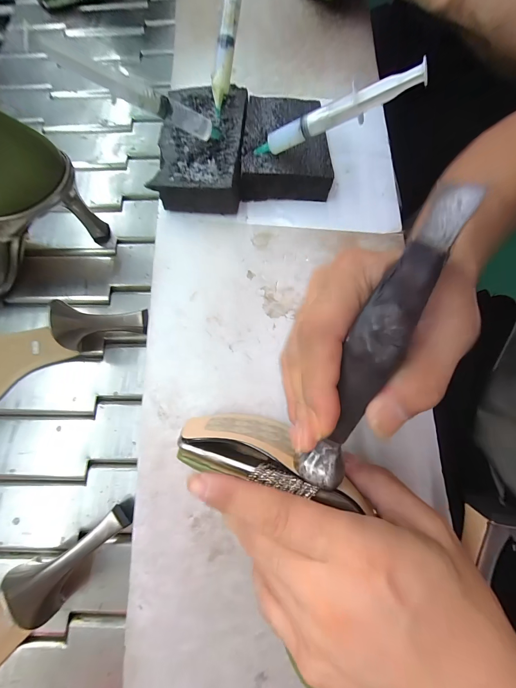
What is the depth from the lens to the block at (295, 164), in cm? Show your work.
Opposite edges: (287, 98), (287, 200)
Actual size across the view ≈ 10.4 cm
Size in the image = 200 - 98 = 102 px
Focal length ≈ 280 px
Distance = focal length × actual size / size in the image = 280 × 10.4 / 102 = 28.5 cm
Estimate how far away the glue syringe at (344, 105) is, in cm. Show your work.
Opposite edges: (254, 151), (427, 70)
Actual size across the view ≈ 15.5 cm
Size in the image = √((427 - 254)² + (151 - 70)²) = 191 px
Distance = focal length × actual size / size in the image = 280 × 15.5 / 191 = 22.7 cm
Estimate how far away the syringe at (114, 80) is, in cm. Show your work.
Opposite edges: (36, 38), (217, 136)
Actual size across the view ≈ 16.5 cm
Size in the image = √((217 - 36)² + (136 - 38)²) = 206 px
Distance = focal length × actual size / size in the image = 280 × 16.5 / 206 = 22.4 cm
